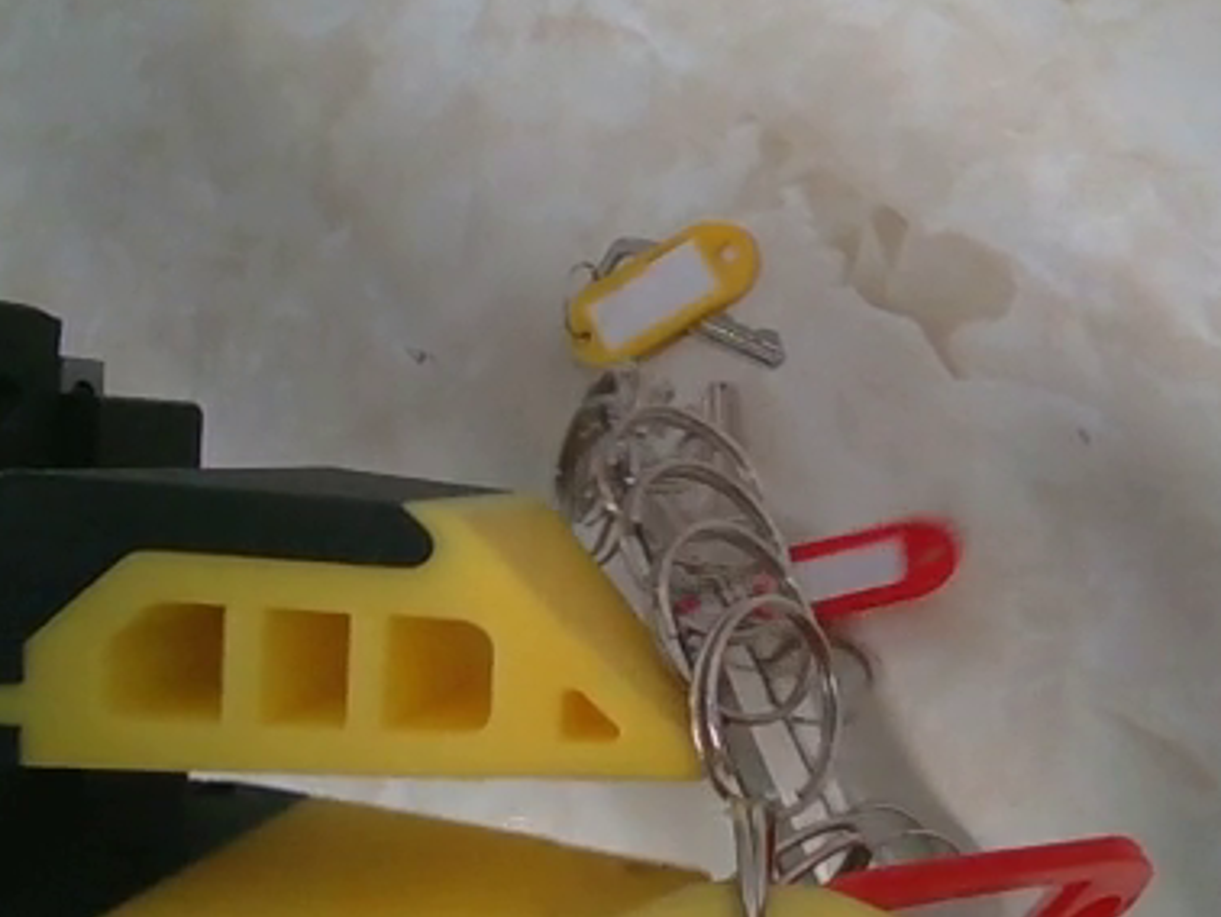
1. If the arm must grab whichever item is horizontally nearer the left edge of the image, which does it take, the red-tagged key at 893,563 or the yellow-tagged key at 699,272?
the yellow-tagged key
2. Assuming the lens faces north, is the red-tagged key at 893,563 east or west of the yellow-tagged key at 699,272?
east
